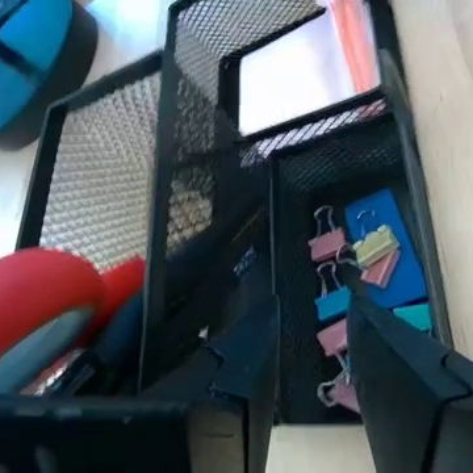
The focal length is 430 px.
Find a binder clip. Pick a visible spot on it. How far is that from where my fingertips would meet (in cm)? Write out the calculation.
Where the fingertips would meet: at (315, 315), depth ≈ 11.0 cm
Binder clip: at (331, 302), depth ≈ 17.6 cm
Forward = object depth - fingertip depth = 17.6 - 11.0 = 6.6 cm
Right of the fingertips ≈ 1.3 cm
Down from the fingertips ≈ 0.7 cm
Distance = √(forward² + right² + down²) = √(6.6² + 1.3² + 0.7²) = 6.8 cm
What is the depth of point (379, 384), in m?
0.082
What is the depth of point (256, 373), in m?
0.065
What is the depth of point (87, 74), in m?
0.354
